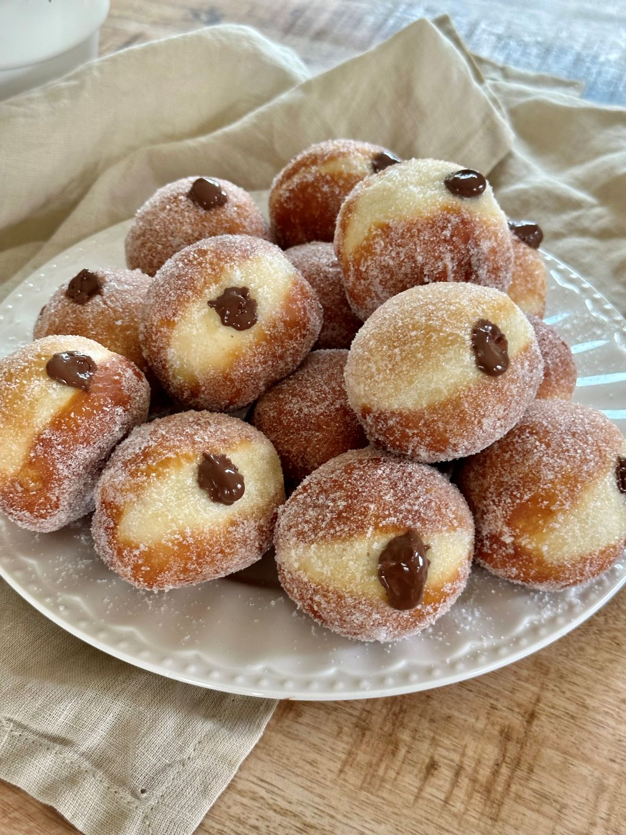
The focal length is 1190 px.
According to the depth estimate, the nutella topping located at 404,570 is 39 cm from the camera.
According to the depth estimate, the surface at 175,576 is 42 cm from the camera.
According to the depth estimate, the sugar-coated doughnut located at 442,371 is 41 cm from the camera.
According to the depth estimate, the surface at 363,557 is 40 cm from the camera.
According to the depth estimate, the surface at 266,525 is 43 cm from the camera.
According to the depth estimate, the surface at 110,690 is 43 cm from the camera.
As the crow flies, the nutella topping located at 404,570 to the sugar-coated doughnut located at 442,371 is 7 cm.
